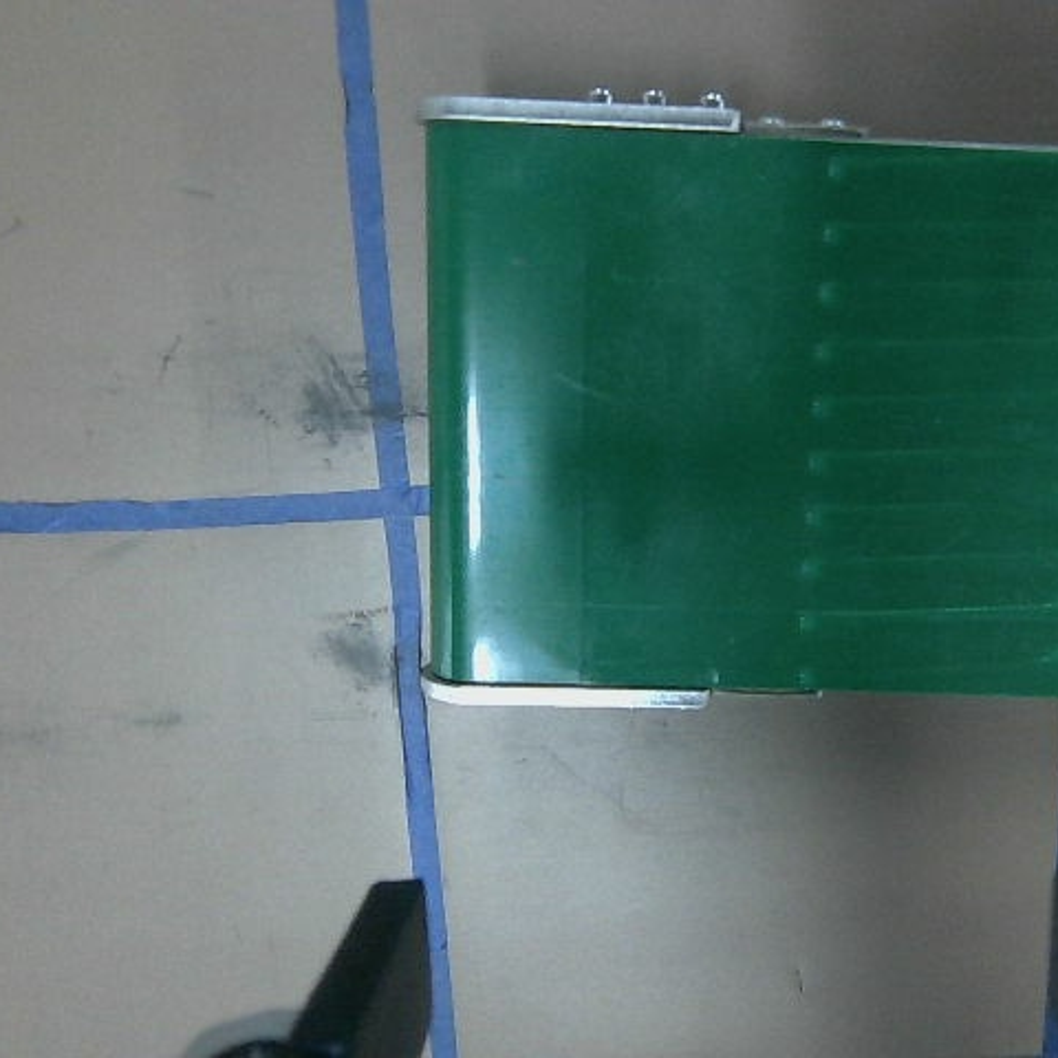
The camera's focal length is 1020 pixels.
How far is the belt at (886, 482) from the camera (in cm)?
27.7
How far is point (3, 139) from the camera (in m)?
0.32
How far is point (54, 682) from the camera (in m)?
0.36
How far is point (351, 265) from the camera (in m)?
0.33
